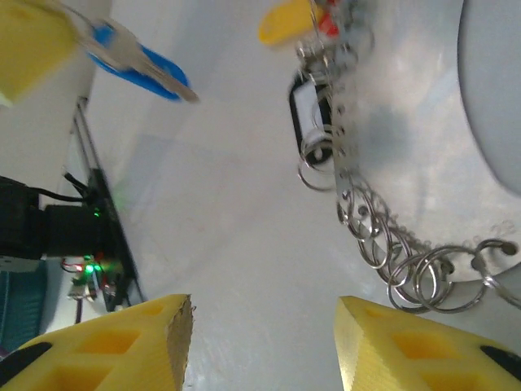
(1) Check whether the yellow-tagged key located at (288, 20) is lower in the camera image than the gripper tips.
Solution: No.
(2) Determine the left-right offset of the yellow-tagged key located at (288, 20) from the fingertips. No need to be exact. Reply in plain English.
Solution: 13 millimeters to the right, roughly.
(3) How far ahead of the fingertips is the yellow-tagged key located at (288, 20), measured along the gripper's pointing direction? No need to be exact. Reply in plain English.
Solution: Still 125 millimeters.
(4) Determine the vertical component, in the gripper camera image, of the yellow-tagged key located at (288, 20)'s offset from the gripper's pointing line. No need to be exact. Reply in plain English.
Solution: The yellow-tagged key located at (288, 20) is 79 millimeters up.
